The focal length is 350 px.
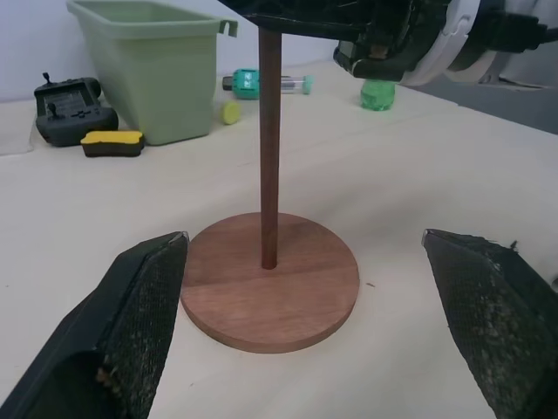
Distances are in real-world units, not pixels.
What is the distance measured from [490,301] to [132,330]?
72mm

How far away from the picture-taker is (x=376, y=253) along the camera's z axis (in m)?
0.297

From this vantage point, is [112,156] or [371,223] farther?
[112,156]

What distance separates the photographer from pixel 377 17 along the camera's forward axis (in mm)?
130

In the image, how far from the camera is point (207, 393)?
19.3 centimetres

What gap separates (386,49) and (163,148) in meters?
0.364

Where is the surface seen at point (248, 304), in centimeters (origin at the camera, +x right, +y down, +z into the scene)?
(-2.0, 6.2, 23.3)

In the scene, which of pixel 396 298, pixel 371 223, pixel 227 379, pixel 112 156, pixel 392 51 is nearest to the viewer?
pixel 392 51

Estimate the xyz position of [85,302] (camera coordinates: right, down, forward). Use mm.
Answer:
(-36, 17, 65)

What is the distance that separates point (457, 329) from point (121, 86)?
17.74 inches

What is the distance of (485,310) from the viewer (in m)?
0.073

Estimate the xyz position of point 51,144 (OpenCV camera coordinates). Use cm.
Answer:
(-29.6, -8.9, 44.6)

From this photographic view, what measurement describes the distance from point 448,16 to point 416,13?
0.055 feet

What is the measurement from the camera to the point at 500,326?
0.069 meters

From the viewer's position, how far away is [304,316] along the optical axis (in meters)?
0.227

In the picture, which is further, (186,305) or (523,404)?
(186,305)

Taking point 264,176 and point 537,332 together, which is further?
point 264,176

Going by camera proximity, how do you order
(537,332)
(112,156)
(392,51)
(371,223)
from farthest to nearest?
(112,156), (371,223), (392,51), (537,332)

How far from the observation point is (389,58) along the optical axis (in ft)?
0.474

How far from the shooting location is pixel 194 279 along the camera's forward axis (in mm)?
248

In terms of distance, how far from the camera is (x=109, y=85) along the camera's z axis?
489mm

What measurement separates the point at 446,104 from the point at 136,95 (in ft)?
1.837

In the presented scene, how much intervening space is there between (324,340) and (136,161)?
31.2 cm
